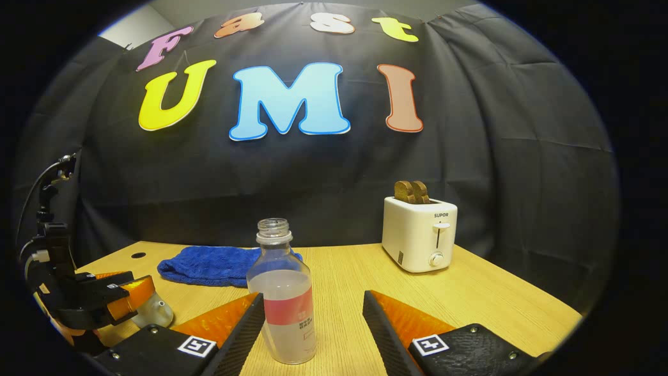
Question: Please give distance of the surface at (236, 63) from the surface at (284, 261).
Answer: 768 mm

Question: How far is the surface at (284, 261) from where the picture was taken?
Answer: 144 mm

Question: Give me the depth of the surface at (377, 80).
Answer: 592 mm

Question: How far is the surface at (236, 63) from me, looking through this camera?
Answer: 545 mm

